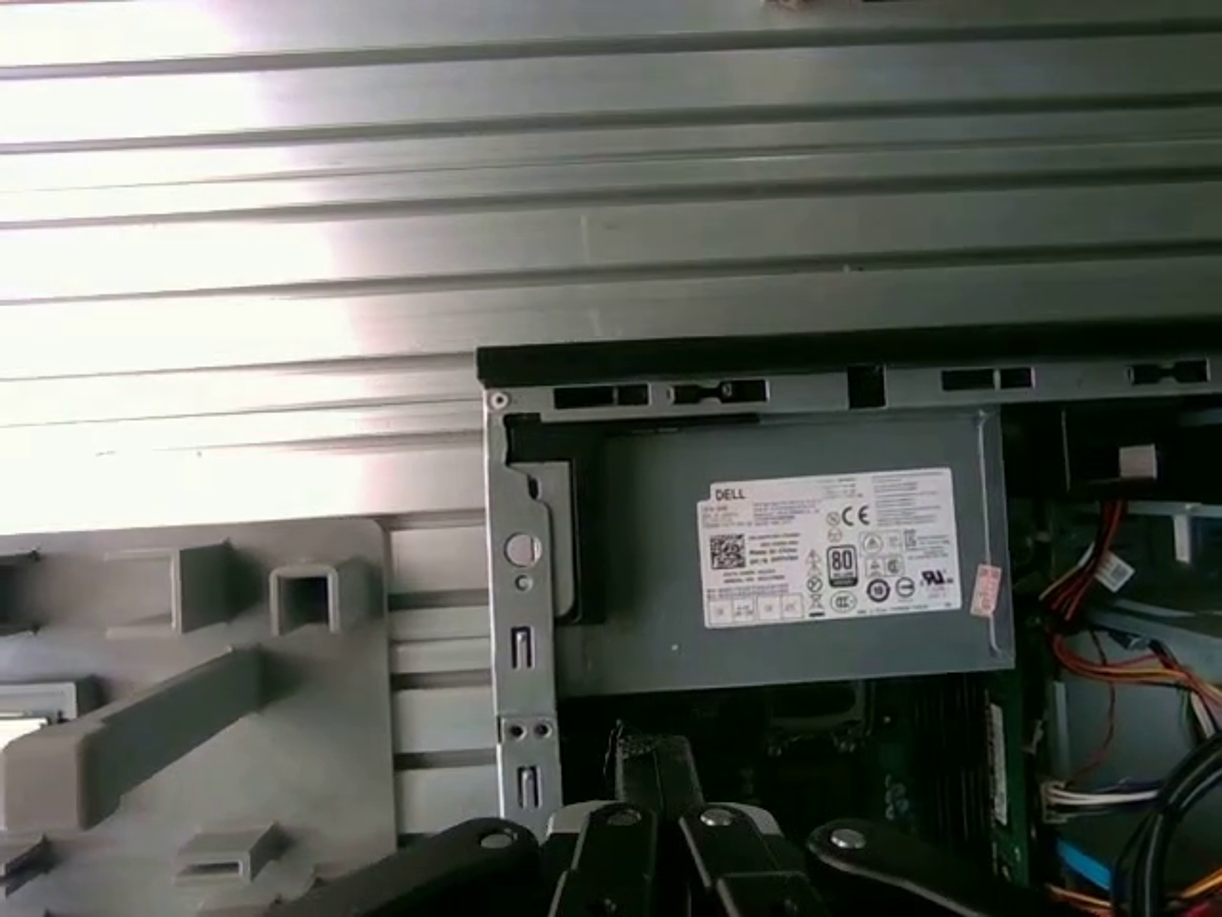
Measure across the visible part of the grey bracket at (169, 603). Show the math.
Real span ≈ 3.8 cm
Edges: (166, 548), (171, 634)
Span in pixels = √((171 − 166)² + (634 − 548)²) = 86 px
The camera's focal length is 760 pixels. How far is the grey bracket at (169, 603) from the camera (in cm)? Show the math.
Distance from the camera = focal length × real span / span in pixels = 760 × 3.8 / 86 = 33.6 cm
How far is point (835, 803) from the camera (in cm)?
35.9
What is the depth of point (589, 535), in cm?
21.4
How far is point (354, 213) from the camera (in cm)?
38.1
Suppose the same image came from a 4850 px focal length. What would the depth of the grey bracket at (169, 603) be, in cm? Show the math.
Distance from the camera = focal length × real span / span in pixels = 4850 × 3.8 / 86 = 214.3 cm
